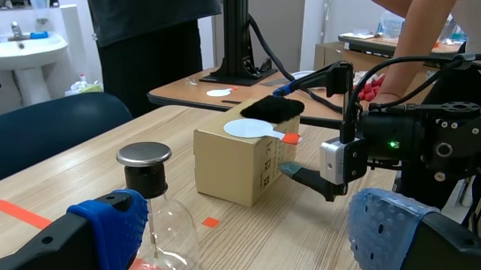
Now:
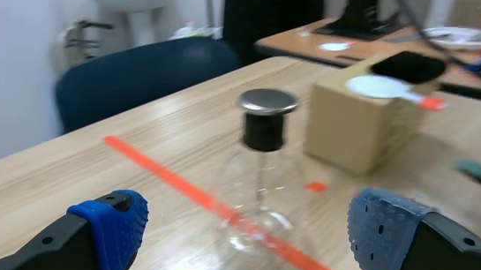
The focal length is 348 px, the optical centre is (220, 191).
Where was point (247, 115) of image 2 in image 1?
[127, 168]
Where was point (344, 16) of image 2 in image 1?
[223, 65]
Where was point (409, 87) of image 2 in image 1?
[273, 126]
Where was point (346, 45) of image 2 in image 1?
[229, 90]
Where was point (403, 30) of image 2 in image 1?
[276, 74]
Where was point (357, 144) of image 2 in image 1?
[240, 179]
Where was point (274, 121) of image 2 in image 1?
[155, 170]
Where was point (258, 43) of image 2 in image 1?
[150, 94]
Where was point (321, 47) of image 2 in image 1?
[208, 93]
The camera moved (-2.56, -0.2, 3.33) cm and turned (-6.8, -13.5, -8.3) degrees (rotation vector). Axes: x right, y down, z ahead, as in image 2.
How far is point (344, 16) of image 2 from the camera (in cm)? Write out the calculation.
Same point in image 1: (223, 65)
Lens distortion: small
Without the rotation = (223, 65) rotated by (6.8, 13.5, 8.3) degrees = (332, 18)
Disparity in x = 332 − 344 = -12 px
Pixels from centre = 332 − 220 = 112 px
Depth = (focal length × move right − pixels from centre × move ahead) / disparity = (348 × (-2.56) − 112 × 3.33) / (-12) = (-890.88 − 372.96) / (-12) = -1263.84 / (-12) = 105.3 cm
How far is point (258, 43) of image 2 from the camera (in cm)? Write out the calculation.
Same point in image 1: (150, 94)
Lens distortion: small
Without the rotation = (150, 94) rotated by (6.8, 13.5, 8.3) degrees = (250, 46)
Disparity in x = 250 − 258 = -8 px, too small to triangulate
Estimated depth ≈ 98.3 cm
